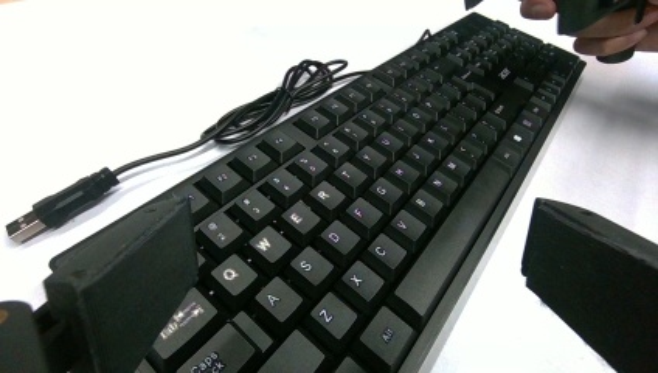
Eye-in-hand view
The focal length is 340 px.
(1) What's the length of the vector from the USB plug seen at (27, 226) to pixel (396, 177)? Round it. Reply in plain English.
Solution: The distance of the USB plug seen at (27, 226) from pixel (396, 177) is about 7 inches.
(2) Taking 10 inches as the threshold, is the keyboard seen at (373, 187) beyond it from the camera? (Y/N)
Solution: N
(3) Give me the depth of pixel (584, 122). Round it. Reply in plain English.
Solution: Pixel (584, 122) appears at a camera distance of 11 inches.
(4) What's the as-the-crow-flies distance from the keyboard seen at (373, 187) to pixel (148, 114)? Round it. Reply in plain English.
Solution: A string stretched from the keyboard seen at (373, 187) to pixel (148, 114) would measure 6 inches.
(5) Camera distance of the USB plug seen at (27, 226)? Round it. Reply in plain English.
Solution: The USB plug seen at (27, 226) sits 6 inches from the camera.
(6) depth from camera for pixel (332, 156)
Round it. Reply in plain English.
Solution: The scene depth at pixel (332, 156) is 7 inches.
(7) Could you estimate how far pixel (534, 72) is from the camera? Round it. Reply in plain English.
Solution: From where the picture was taken, pixel (534, 72) is about 12 inches away.
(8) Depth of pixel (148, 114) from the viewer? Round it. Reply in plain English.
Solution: Looking through the camera, pixel (148, 114) is about 8 inches away.
